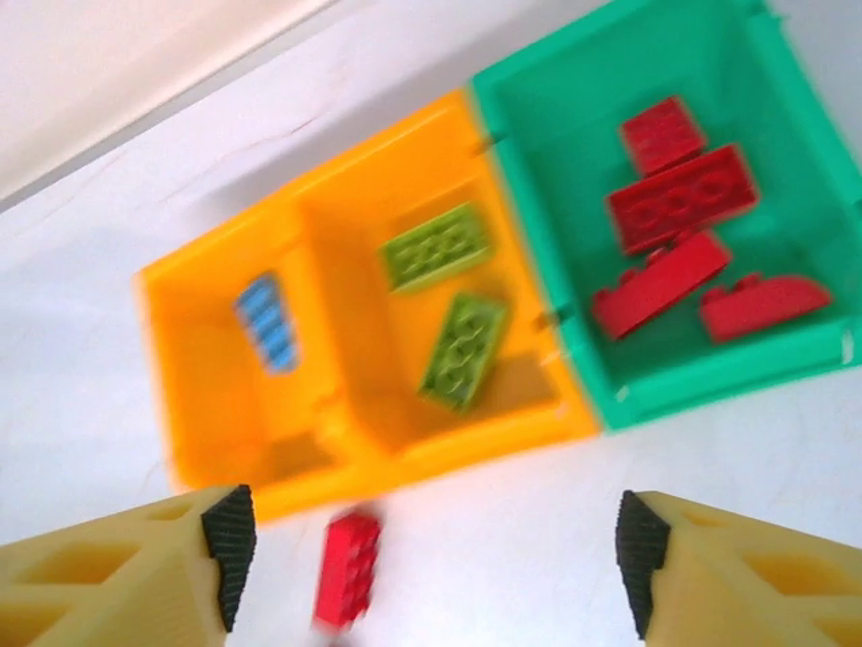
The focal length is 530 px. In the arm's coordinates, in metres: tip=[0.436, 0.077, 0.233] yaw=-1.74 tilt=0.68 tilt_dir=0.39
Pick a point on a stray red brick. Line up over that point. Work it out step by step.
Stray red brick: at (349, 566)
Where the gripper would land: (580, 426)
Offset right in the picture ~ -0.139 m
Offset up in the picture ~ -0.091 m
Picture right, in the arm's axes = (cos(yaw), sin(yaw)) = (cos(-1.74), sin(-1.74)) = (-0.168, -0.986)
Picture up, in the arm's axes = (-sin(yaw), cos(yaw)) = (0.986, -0.168)
Move = offset right * picture right + offset up * picture up = -0.139 * (-0.168, -0.986) + (-0.091) * (0.986, -0.168) = (-0.066, 0.152) m
New position = tip + move = (0.436, 0.077) + (-0.066, 0.152) = (0.370, 0.229) m
Length of the move = sqrt((-0.066)**2 + 0.152**2) = 0.166 m
Already lined up (within 0.02 m)? 0.166 >= 0.02, so no
